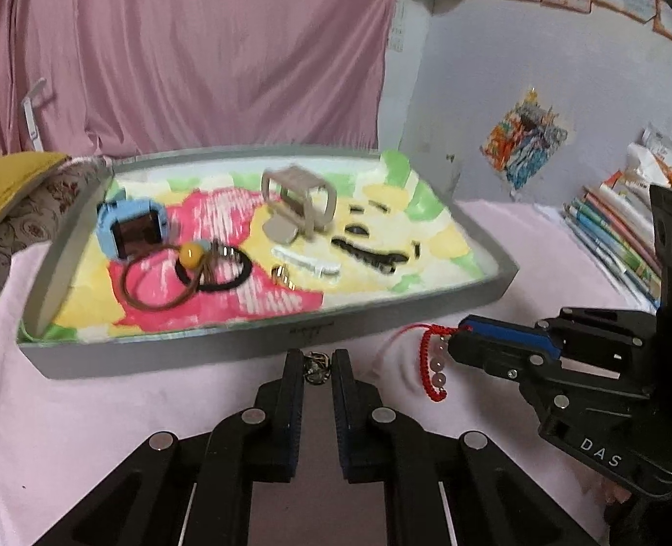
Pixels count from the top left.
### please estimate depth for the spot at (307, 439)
About 13.0 centimetres

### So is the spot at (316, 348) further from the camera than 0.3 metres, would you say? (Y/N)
N

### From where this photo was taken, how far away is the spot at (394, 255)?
About 24.7 centimetres

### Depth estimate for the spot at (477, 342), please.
About 13.2 centimetres

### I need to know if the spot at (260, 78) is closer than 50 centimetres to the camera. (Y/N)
N

